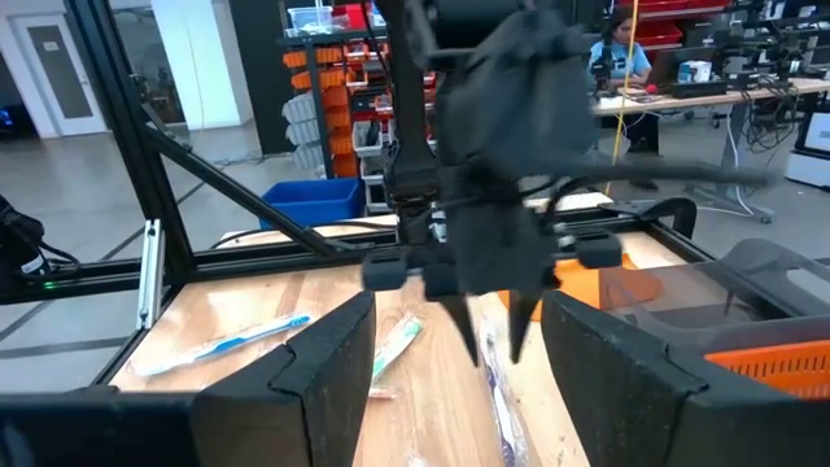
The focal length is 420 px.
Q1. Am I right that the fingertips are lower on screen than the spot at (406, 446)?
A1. no

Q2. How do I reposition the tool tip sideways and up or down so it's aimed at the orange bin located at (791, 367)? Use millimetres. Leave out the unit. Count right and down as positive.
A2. (295, 164)

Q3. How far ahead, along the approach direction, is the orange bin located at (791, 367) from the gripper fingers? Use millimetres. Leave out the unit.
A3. 184

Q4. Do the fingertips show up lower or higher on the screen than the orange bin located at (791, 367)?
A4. higher

